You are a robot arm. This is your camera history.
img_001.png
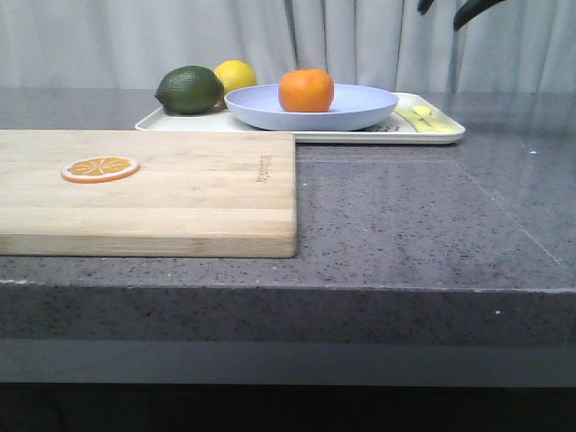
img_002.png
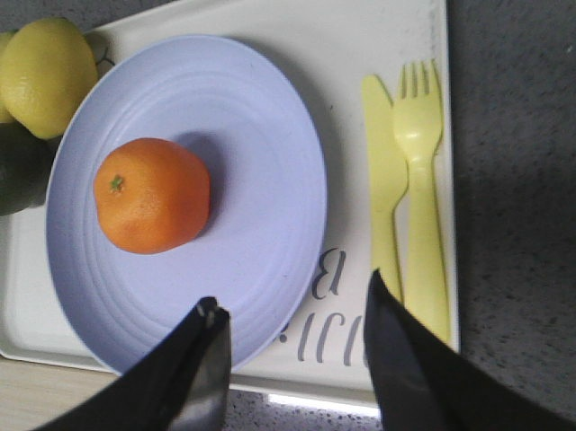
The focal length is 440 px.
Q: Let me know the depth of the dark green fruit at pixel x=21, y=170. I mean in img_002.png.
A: ~33.3 centimeters.
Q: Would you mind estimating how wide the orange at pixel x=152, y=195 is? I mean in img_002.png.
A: ~6.9 centimeters.
